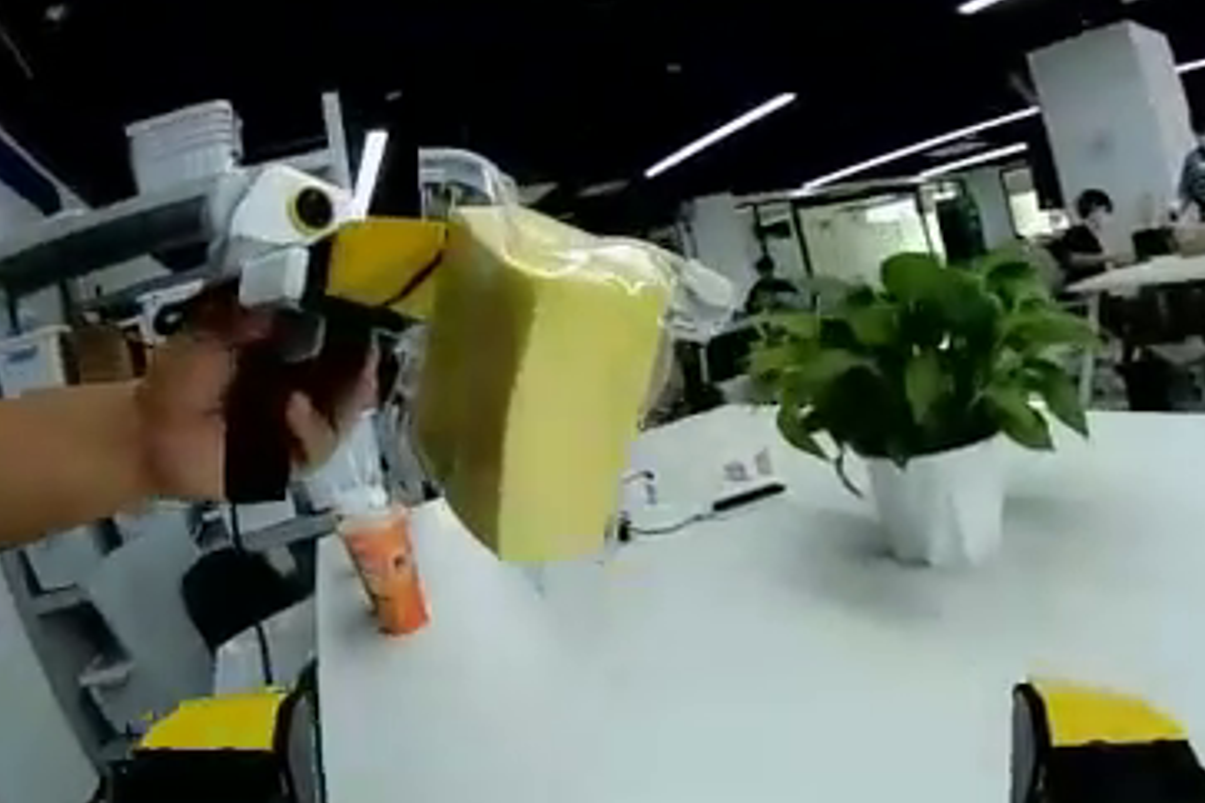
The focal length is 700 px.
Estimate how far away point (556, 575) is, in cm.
94.5
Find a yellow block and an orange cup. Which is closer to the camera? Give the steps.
Yellow block: pixel (549, 310), depth ≈ 15.8 cm
Orange cup: pixel (380, 542), depth ≈ 80.9 cm
Depths: 15.8 < 80.9
Closer to the camera: yellow block
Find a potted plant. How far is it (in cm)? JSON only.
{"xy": [917, 366], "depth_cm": 58.6}
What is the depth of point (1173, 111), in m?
4.197
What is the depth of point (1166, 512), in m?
0.601
